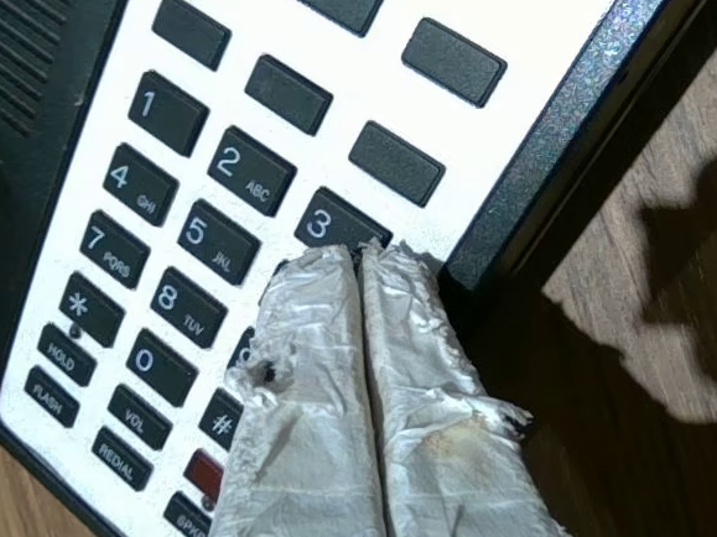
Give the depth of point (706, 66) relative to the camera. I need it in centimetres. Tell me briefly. Point (706, 66) appears at a camera distance of 15.1 cm.
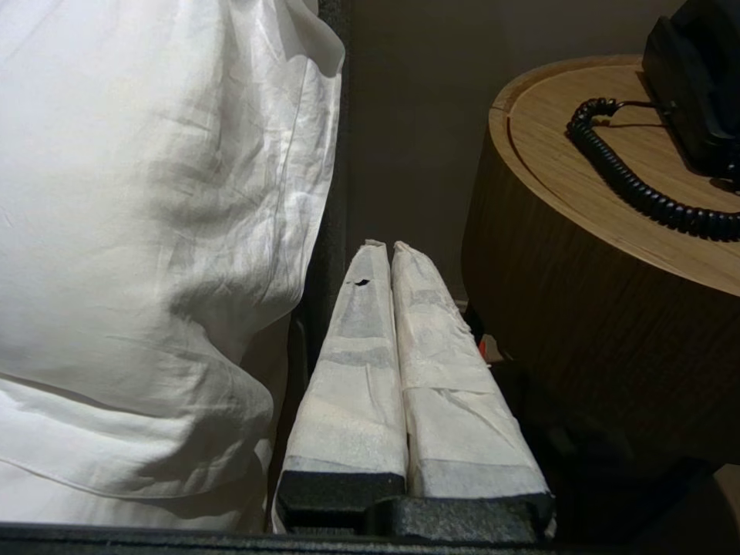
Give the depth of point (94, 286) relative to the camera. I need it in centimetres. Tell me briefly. Point (94, 286) appears at a camera distance of 22.9 cm.
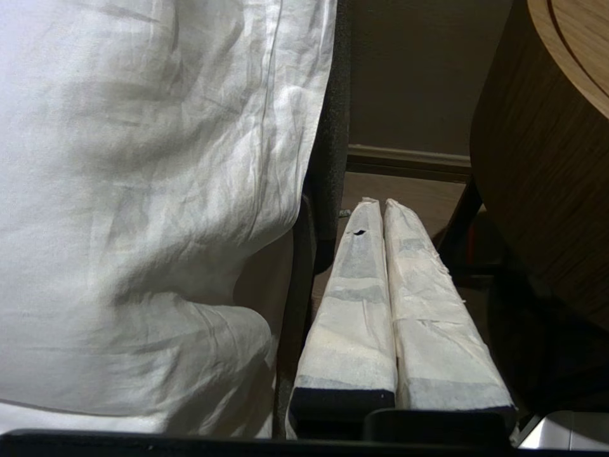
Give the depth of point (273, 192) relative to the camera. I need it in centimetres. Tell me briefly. Point (273, 192) appears at a camera distance of 24.0 cm.
